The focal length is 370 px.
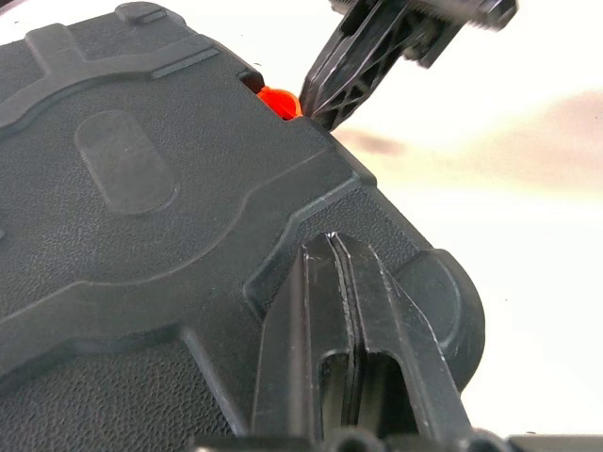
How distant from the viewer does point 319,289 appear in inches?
2.72

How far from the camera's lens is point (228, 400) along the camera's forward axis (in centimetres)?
8.5

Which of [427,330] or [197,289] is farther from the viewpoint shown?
[197,289]

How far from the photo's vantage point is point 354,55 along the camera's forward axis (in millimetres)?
155

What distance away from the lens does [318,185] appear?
0.413 ft

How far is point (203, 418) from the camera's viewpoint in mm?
88

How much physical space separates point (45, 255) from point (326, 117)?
0.122m

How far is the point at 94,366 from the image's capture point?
9.2cm

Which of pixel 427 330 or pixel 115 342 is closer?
pixel 427 330

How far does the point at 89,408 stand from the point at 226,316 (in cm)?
3.9

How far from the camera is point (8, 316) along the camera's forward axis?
0.098 meters

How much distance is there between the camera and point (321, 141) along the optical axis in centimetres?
13.7

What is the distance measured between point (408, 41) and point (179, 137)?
0.333 feet

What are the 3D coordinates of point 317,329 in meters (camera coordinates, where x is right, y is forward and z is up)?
(0.003, 0.061, -0.017)

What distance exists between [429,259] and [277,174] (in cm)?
5.7

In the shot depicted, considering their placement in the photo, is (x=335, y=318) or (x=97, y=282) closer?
(x=335, y=318)

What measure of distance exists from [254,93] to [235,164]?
0.151 feet

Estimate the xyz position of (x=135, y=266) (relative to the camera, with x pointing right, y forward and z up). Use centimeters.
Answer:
(-4.8, 10.7, -1.2)

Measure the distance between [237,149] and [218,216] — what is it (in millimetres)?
30

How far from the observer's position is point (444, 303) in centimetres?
10.8

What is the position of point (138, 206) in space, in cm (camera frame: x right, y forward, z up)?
(-5.3, 12.1, 0.7)
